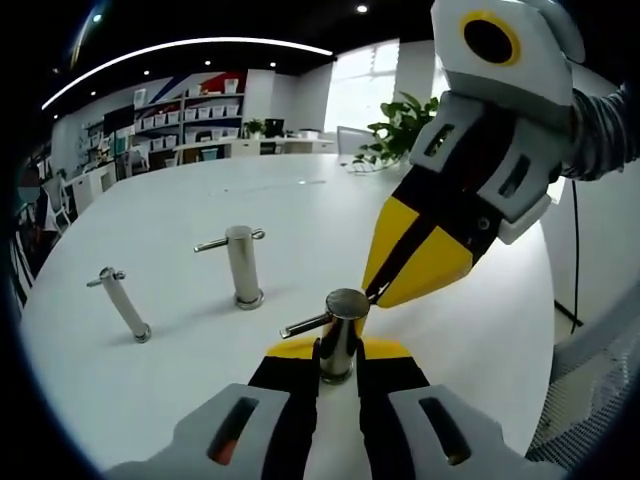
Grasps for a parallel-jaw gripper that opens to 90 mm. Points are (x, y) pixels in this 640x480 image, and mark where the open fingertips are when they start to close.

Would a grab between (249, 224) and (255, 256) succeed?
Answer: No

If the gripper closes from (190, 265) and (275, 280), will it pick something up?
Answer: Yes

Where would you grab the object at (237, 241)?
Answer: [[184, 275], [285, 257]]

